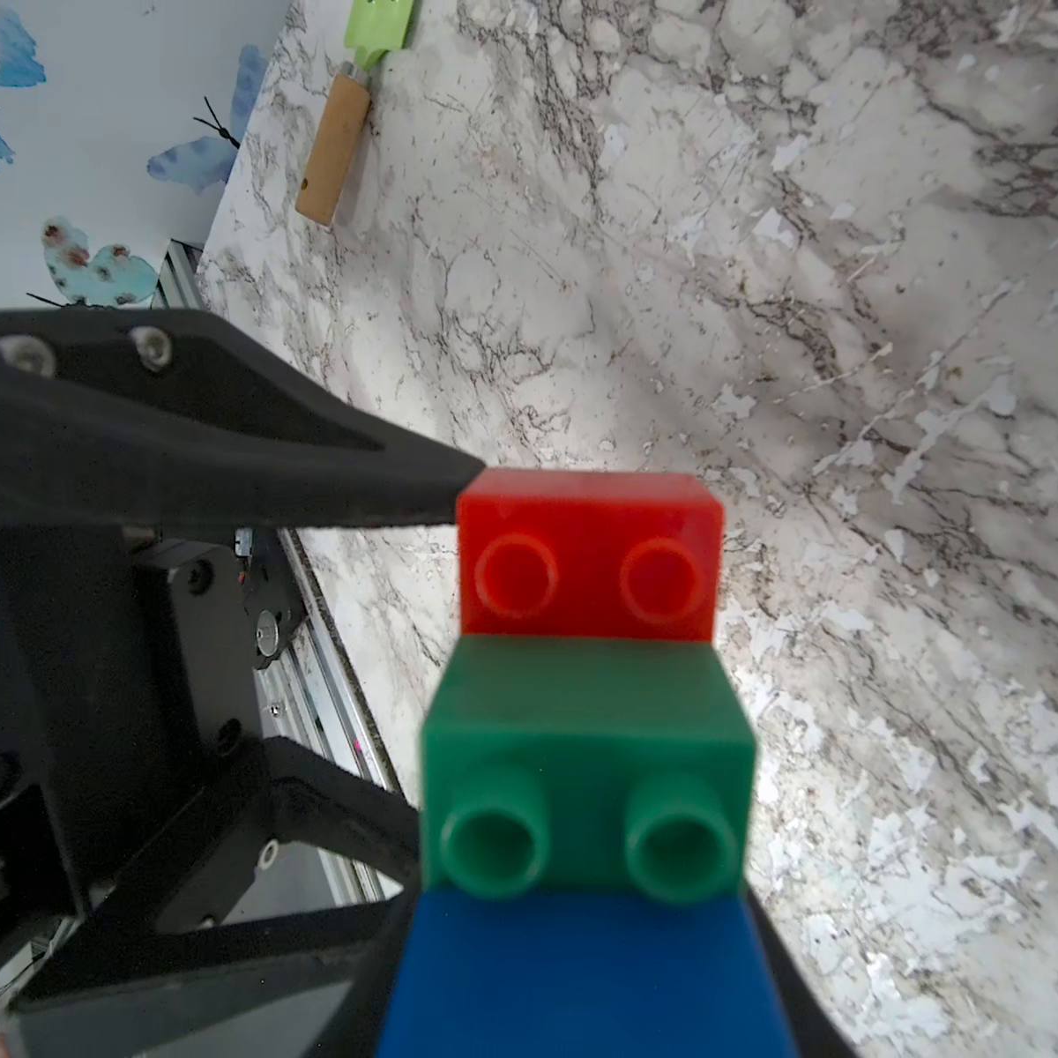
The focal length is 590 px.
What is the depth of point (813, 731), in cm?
20.3
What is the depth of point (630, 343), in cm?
25.2
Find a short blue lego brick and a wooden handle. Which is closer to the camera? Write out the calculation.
Short blue lego brick: at (651, 1001), depth: about 5.5 cm
Wooden handle: at (346, 104), depth: about 36.4 cm
Comparison: 5.5 < 36.4
Answer: short blue lego brick
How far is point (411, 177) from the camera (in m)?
0.349
